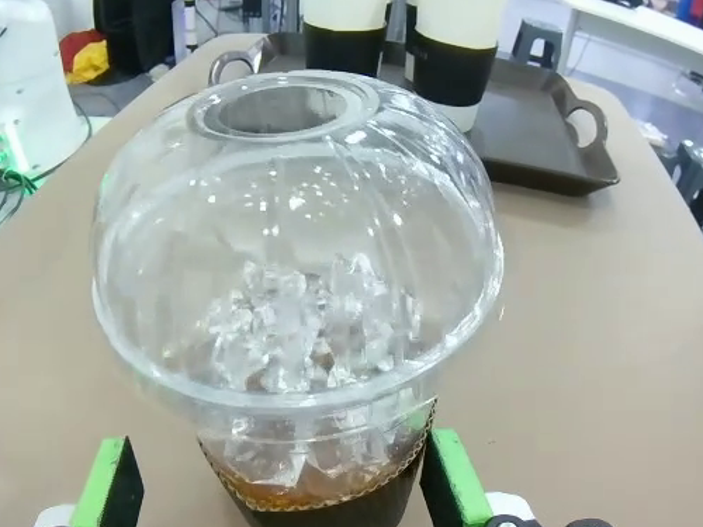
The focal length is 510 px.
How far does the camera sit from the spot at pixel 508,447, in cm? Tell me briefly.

Its depth is about 21.6 centimetres.

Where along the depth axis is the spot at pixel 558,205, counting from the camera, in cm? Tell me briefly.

35.4 centimetres.

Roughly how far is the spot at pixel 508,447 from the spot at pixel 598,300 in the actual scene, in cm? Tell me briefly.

My estimate is 11.5 centimetres.

